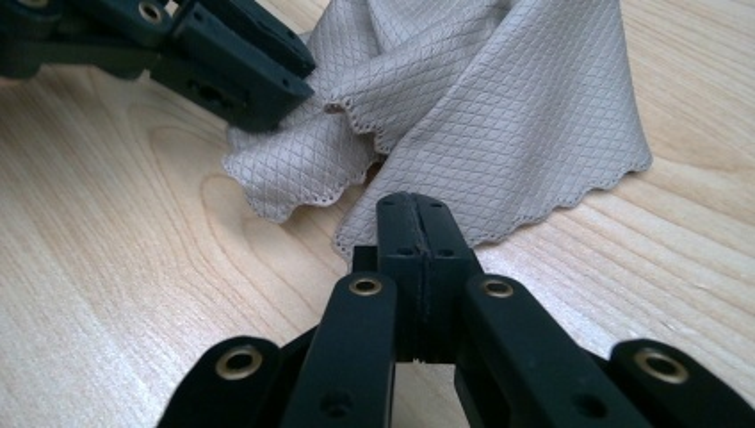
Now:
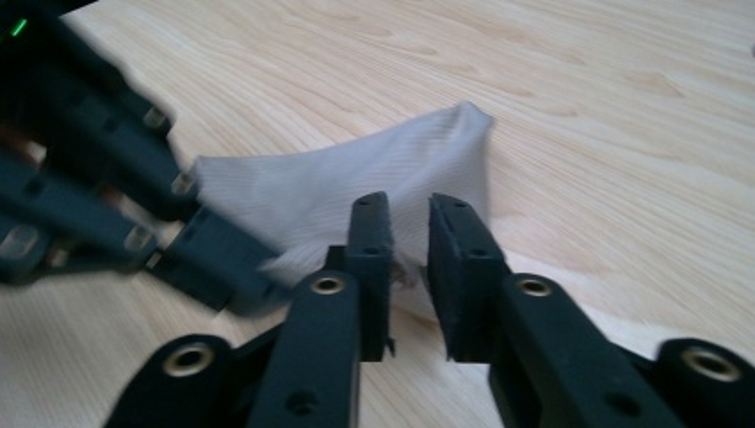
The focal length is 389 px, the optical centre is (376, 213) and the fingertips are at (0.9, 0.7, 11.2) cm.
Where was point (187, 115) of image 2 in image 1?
out of view
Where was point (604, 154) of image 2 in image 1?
[728, 15]
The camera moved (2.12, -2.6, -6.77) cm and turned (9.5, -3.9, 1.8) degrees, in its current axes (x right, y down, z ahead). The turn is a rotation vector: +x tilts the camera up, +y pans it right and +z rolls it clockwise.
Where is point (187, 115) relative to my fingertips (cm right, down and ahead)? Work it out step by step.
In image 1: out of view, so can't triangulate
Depth: about 28.4 cm
Right of the camera: about -13.9 cm
Down from the camera: about -7.3 cm
From the fingertips = (right, down, depth) - fingertips = (-13.9, -7.3, 28.4) - (0.9, 0.7, 11.2) = (-14.8, -8.0, 17.2) cm
Between the fingers? no
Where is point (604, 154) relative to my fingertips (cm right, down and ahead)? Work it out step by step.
In image 1: (728, 15)
Lens distortion: small
With the camera's turn undone = (728, 15) rotated by (-9.5, 3.9, -1.8) degrees = (746, 70)
Shift in x = 746 - 604 = 142 px
Pixels from centre = 746 - 376 = 370 px
Depth = (focal length * move right - pixels from centre * move ahead) / shift = (389 * 2.12 - 370 * (-6.77)) / 142 = (824.68 - (-2504.9)) / 142 = 3329.58 / 142 = 23.4 cm
Right of the camera = (x - centre x) * depth / focal length = (604 - 376) * 23.4 / 389 = 13.7 cm
Down from the camera = (y - centre y) * depth / focal length = (154 - 213) * 23.4 / 389 = -3.5 cm
From the fingertips = (right, down, depth) - fingertips = (13.7, -3.5, 23.4) - (0.9, 0.7, 11.2) = (12.8, -4.2, 12.2) cm
Between the fingers? no
